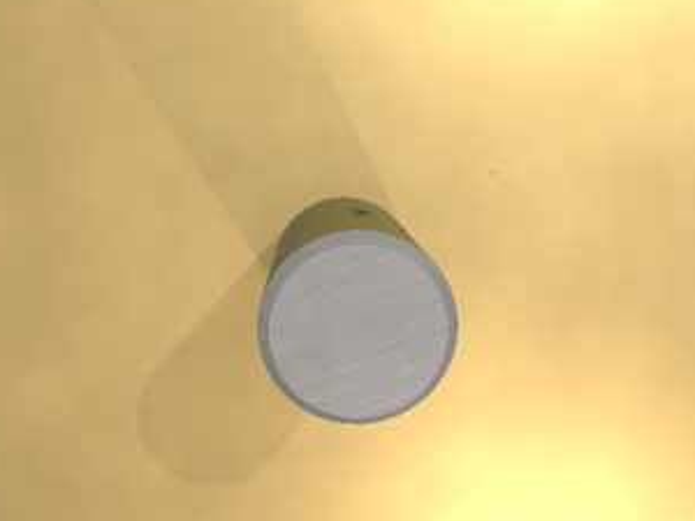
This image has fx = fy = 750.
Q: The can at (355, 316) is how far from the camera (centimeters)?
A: The can at (355, 316) is at a depth of 24.0 cm.
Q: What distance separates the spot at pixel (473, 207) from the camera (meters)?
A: In this image, the depth of the spot at pixel (473, 207) is roughly 0.360 m.
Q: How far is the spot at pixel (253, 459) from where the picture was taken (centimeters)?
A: Relative to the camera, the spot at pixel (253, 459) sits at a depth of 37.7 cm.
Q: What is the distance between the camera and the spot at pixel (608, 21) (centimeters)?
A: Looking through the camera, the spot at pixel (608, 21) is about 34.8 cm away.
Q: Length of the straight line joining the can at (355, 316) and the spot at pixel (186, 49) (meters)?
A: The distance separating the can at (355, 316) and the spot at pixel (186, 49) is roughly 0.169 m.
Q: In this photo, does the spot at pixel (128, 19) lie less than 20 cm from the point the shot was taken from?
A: no
